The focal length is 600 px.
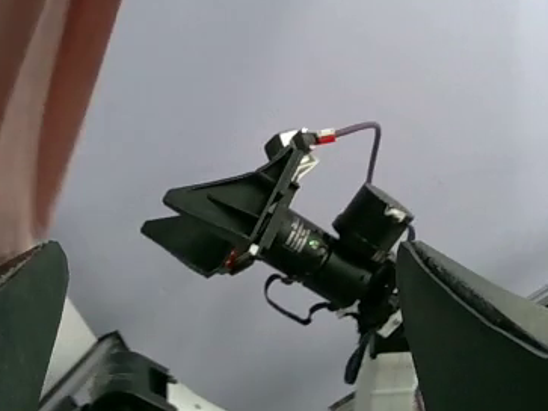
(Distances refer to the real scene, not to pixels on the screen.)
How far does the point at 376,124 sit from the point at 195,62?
287 mm

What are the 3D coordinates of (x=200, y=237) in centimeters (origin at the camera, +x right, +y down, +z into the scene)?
(-7.1, 3.0, 56.5)

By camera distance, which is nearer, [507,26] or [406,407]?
[406,407]

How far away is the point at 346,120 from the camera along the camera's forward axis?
0.891m

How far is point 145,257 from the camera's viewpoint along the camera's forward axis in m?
0.914

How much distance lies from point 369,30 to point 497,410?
844 millimetres

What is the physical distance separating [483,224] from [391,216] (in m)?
0.419

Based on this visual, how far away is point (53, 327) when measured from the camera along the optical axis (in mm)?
138

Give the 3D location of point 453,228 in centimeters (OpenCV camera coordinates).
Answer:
(27.1, 3.5, 91.1)

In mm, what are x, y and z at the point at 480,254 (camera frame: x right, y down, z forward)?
(313, 74, 913)

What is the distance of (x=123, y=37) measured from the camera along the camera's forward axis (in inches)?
34.51

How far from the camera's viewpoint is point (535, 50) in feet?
2.880

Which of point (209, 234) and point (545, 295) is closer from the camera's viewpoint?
point (209, 234)

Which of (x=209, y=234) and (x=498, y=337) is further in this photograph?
(x=209, y=234)

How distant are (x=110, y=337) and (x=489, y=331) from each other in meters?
0.887

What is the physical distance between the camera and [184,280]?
3.009 feet

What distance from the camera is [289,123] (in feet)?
2.929

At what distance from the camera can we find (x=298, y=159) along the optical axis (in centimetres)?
52.1

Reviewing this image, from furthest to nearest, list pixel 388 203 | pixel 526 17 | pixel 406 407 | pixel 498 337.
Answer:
pixel 526 17
pixel 406 407
pixel 388 203
pixel 498 337

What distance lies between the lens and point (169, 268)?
0.915 metres

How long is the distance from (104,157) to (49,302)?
0.795 metres

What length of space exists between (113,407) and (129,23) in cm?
56.3

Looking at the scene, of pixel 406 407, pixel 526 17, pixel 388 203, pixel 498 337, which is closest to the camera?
pixel 498 337
